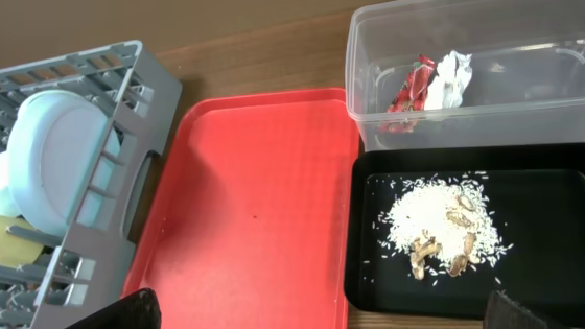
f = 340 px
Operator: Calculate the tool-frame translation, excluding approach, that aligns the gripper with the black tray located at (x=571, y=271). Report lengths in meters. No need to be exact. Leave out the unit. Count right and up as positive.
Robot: [0.25, -0.15]
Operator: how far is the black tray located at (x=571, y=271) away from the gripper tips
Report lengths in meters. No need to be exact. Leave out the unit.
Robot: 0.36
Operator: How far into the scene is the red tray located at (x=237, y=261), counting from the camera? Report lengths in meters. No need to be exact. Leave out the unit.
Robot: 0.43
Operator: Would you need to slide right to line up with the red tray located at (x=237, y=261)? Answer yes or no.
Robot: No
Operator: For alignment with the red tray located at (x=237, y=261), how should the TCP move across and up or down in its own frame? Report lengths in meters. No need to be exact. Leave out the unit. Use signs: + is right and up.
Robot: [-0.11, -0.20]
